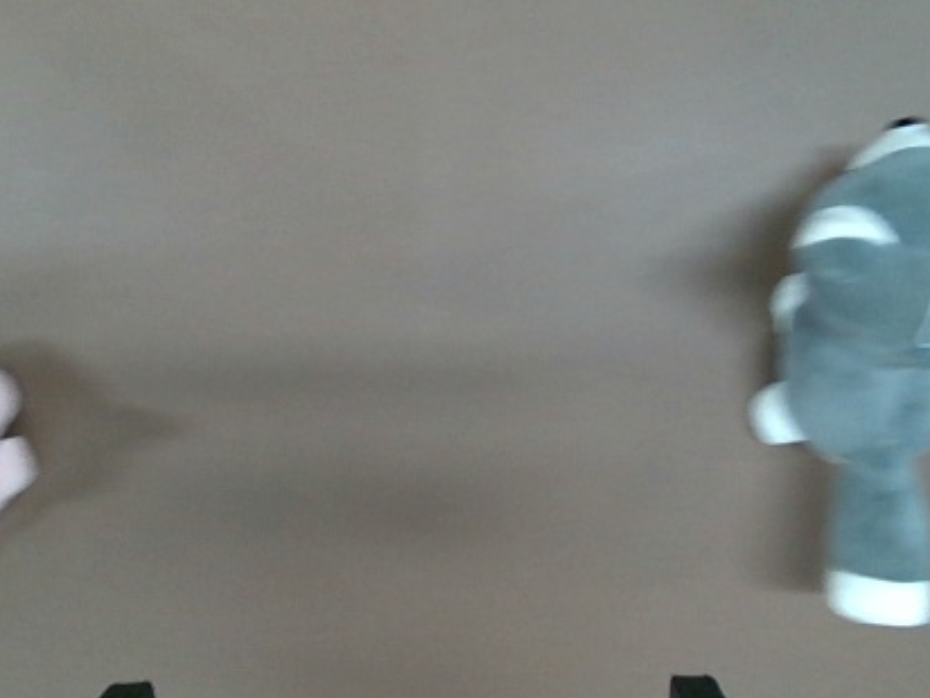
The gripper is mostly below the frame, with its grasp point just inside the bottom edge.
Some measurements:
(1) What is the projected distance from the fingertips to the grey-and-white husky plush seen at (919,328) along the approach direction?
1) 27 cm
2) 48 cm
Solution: 1)
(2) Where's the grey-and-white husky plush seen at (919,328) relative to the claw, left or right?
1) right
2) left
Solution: 1)
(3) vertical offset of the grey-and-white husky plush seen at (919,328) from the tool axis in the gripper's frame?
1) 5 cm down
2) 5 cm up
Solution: 2)
